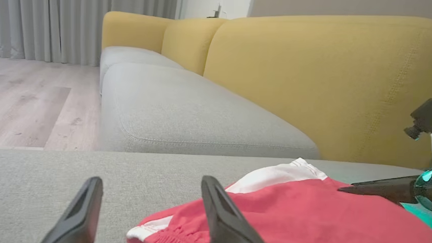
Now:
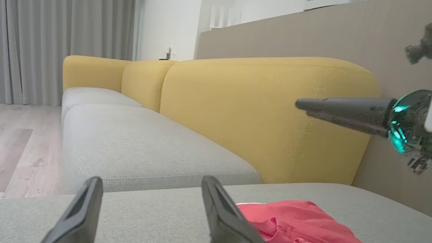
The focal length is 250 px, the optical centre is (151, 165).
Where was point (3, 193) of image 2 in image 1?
[43, 148]
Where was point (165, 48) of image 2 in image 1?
[214, 5]
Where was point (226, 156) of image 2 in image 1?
[283, 126]
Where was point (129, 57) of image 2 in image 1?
[172, 15]
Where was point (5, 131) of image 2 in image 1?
[44, 88]
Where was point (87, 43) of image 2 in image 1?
[128, 0]
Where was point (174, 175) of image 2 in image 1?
[226, 142]
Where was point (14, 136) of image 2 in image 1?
[52, 93]
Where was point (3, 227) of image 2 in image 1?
[51, 179]
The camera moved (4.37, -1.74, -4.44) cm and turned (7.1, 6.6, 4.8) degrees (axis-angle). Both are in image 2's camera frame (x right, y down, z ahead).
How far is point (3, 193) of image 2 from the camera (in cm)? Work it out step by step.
Match in image 1: (43, 148)
Lens distortion: small
Without the rotation = (43, 148) rotated by (-7.1, -6.6, -4.8) degrees = (7, 190)
Parallax in x = 7 − 3 = 4 px, too small to triangulate
Estimated depth ≈ 111.8 cm
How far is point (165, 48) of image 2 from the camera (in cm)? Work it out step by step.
Match in image 1: (214, 5)
Lens distortion: small
Without the rotation = (214, 5) rotated by (-7.1, -6.6, -4.8) degrees = (170, 45)
Parallax in x = 170 − 165 = 5 px, too small to triangulate
Estimated depth ≈ 236.1 cm
